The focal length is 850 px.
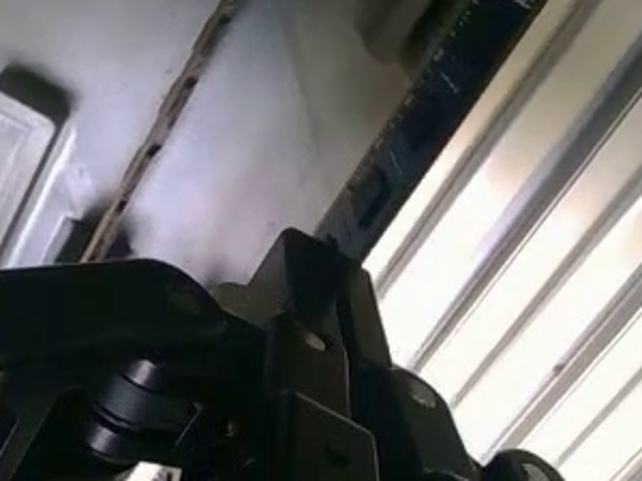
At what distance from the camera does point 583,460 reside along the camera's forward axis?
249mm

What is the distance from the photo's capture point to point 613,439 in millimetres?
246

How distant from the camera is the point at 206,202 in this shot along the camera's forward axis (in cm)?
20.5

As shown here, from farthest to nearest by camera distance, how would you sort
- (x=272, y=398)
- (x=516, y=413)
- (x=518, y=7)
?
(x=516, y=413) > (x=518, y=7) > (x=272, y=398)

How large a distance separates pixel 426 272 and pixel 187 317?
0.123 meters

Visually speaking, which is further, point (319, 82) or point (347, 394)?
point (319, 82)

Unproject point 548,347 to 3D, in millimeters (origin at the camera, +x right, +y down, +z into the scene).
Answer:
(62, 30, 234)

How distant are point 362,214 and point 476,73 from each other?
1.23 inches

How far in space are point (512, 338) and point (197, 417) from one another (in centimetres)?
14.0

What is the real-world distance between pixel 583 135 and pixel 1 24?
13.8 centimetres

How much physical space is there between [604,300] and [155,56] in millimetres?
131

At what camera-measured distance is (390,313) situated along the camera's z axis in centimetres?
22.4

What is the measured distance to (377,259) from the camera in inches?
8.71

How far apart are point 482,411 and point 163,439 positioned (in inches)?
5.87

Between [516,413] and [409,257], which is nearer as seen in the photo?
[409,257]

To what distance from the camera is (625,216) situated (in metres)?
0.219

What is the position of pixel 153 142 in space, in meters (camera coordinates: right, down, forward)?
(-0.039, -0.023, 0.199)

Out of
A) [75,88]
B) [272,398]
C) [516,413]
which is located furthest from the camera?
[516,413]

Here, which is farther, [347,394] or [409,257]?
[409,257]

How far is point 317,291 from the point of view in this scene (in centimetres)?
13.6

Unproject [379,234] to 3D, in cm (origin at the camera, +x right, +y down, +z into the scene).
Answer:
(1.0, -0.1, 15.1)

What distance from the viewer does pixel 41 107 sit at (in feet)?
0.624

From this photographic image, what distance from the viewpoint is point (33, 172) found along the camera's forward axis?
19.5 cm
